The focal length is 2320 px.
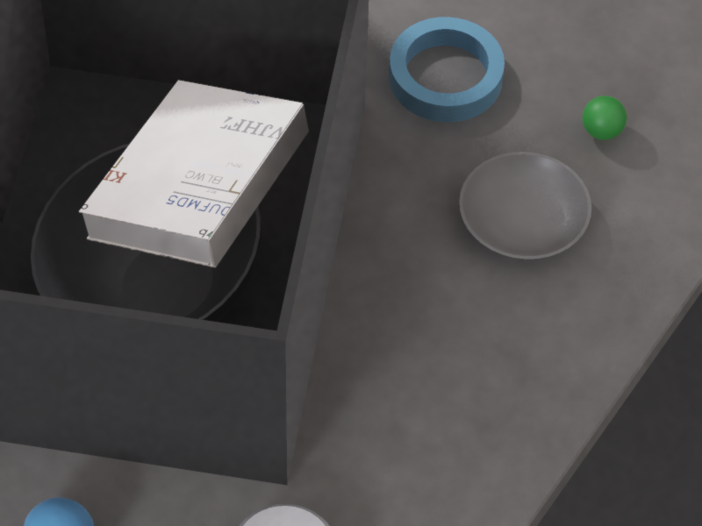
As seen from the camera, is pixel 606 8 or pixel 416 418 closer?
pixel 416 418

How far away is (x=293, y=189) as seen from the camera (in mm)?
2058

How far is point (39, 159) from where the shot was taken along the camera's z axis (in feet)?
6.80

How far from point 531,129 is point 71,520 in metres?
0.58

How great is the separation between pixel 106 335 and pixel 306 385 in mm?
246

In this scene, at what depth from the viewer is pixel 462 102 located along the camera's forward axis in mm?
2090

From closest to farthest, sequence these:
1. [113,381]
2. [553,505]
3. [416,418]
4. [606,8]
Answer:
[113,381], [416,418], [606,8], [553,505]

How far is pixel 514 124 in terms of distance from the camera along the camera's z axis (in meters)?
2.11

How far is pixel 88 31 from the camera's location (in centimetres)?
208.0

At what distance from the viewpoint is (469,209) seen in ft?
6.67

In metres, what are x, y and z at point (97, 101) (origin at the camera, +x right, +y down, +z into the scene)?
(-0.230, -0.147, 2.110)

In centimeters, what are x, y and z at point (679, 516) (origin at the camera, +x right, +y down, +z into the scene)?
(38.3, 29.6, 270.3)

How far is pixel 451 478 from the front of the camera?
1899mm

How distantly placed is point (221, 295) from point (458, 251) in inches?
8.55

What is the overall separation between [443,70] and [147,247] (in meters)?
0.41

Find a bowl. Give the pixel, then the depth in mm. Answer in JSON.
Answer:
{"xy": [525, 205], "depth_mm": 2051}

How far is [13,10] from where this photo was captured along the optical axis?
6.431 feet

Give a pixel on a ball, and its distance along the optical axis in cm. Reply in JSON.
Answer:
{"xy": [604, 117], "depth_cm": 206.8}

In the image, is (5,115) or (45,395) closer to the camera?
(45,395)
